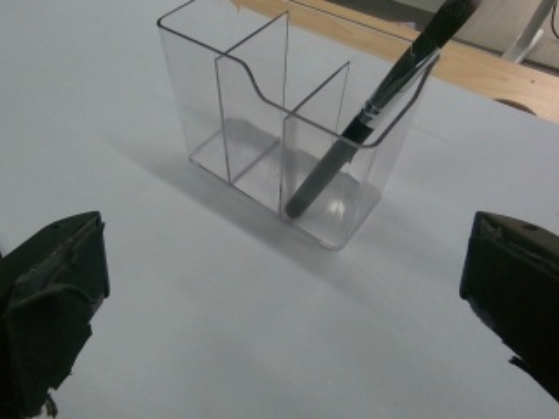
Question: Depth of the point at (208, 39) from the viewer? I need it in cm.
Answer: Its depth is about 22.1 centimeters.

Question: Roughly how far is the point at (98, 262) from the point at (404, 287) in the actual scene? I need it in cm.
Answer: The distance is about 17.7 centimeters.

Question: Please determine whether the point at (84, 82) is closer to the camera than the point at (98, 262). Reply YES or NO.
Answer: NO

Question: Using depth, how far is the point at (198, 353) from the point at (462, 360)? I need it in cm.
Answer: approx 13.2 centimeters

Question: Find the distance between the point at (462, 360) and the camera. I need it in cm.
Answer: I'd say 19.6 centimeters.

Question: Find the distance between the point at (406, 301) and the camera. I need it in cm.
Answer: Approximately 21.3 centimeters.

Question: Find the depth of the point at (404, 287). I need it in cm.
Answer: Estimated at 21.8 centimeters.

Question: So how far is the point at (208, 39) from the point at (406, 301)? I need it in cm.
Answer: Roughly 18.7 centimeters.

